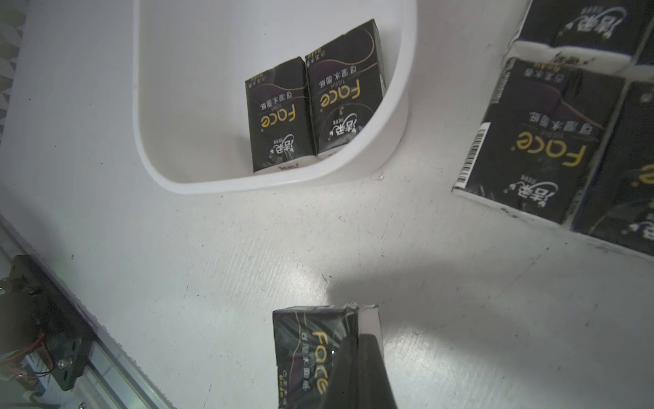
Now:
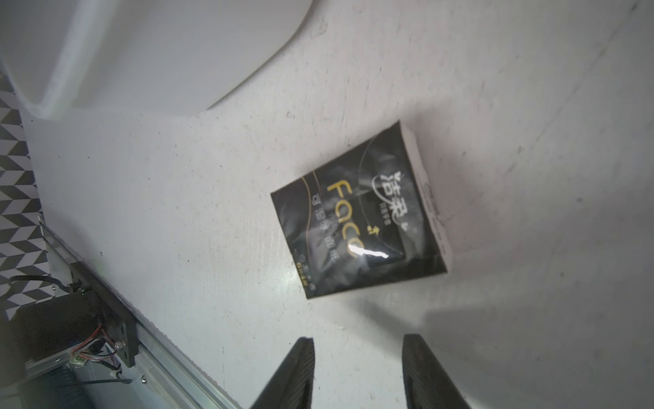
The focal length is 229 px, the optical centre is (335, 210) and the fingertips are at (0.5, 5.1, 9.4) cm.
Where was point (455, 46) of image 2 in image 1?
[462, 226]
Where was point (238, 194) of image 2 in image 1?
[276, 256]
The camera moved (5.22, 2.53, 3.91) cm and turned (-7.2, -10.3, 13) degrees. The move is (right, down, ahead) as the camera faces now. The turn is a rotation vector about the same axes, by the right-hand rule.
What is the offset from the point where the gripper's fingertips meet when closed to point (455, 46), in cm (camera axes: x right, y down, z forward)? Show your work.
In image 1: (462, 226)
Lens distortion: small, but non-square pixels can throw off triangulation
Depth ≈ 7.6 cm
Right of the camera ≈ 3.9 cm
Down from the camera ≈ -5.1 cm
From the fingertips = (right, down, depth) - fingertips = (3.9, -5.1, 7.6) - (0.5, 5.1, 9.4) = (3.4, -10.2, -1.8) cm
Would closing now pinch that exact spot? no
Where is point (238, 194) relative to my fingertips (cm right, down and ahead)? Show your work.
In image 1: (276, 256)
Lens distortion: small
Corrected for the turn = (276, 256) rotated by (7.2, 10.3, -13) degrees = (327, 233)
Disparity in x = 327 - 238 = 89 px
Pixels from centre = 327 - 335 = -8 px
Depth = (focal length · move right - pixels from centre · move ahead) / disparity = (229 · 5.22 - (-8) · 3.91) / 89 = (1195.38 - (-31.28)) / 89 = 1226.66 / 89 = 13.8 cm
Right of the camera = (x - centre x) · depth / focal length = (238 - 335) · 13.8 / 229 = -5.8 cm
Down from the camera = (y - centre y) · depth / focal length = (194 - 210) · 13.8 / 229 = -1.0 cm
From the fingertips = (right, down, depth) - fingertips = (-5.8, -1.0, 13.8) - (0.5, 5.1, 9.4) = (-6.3, -6.1, 4.4) cm
Would closing now pinch that exact spot? no
